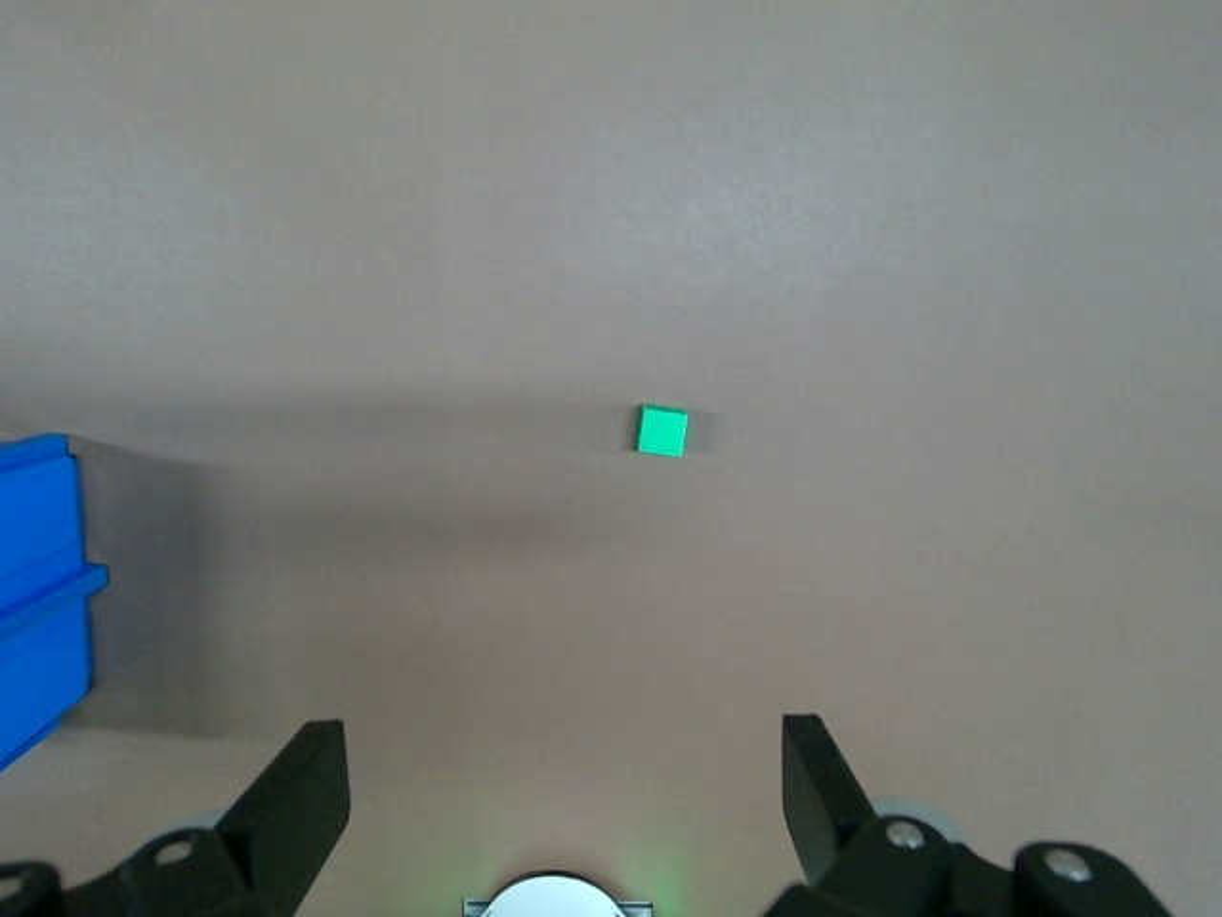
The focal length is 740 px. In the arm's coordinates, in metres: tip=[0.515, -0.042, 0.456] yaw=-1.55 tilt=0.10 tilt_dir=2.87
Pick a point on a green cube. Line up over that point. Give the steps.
Green cube: at (663, 432)
Spot straight below the gripper: (611, 418)
Gap right in the picture ≈ 0.041 m
Gap up in the picture ≈ -0.008 m
Picture right, in the arm's axes = (cos(yaw), sin(yaw)) = (cos(-1.55), sin(-1.55)) = (0.021, -1.000)
Picture up, in the arm's axes = (-sin(yaw), cos(yaw)) = (1.000, 0.021)
Move = gap right × picture right + gap up × picture up = 0.041 × (0.021, -1.000) + (-0.008) × (1.000, 0.021) = (-0.007, -0.041) m
Target = tip + move = (0.515, -0.042) + (-0.007, -0.041) = (0.508, -0.083) m
Length of the move = √((-0.007)² + (-0.041)²) = 0.042 m
Lined up already (within 0.02 m)? 0.042 ≥ 0.02, so no
